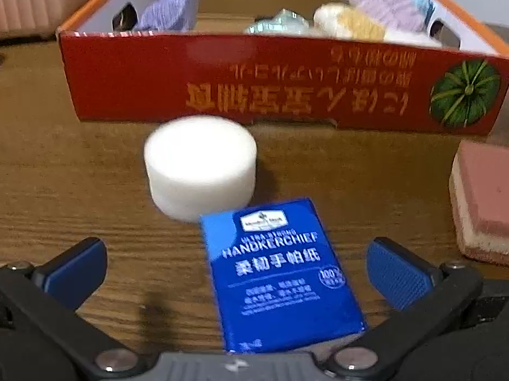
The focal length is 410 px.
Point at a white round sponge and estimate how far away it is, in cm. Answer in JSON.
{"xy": [199, 158], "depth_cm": 20.6}
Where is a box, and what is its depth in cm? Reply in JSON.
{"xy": [217, 69], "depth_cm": 26.0}
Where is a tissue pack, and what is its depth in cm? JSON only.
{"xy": [281, 289], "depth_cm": 15.0}
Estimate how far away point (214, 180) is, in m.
0.198
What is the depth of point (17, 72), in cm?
36.4
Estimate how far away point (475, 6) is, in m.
1.037
